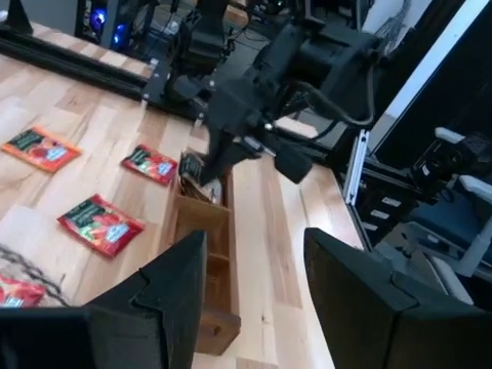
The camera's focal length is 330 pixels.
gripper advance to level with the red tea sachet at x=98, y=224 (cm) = 24.4
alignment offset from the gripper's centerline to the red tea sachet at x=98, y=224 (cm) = left: 15.8 / down: 11.4
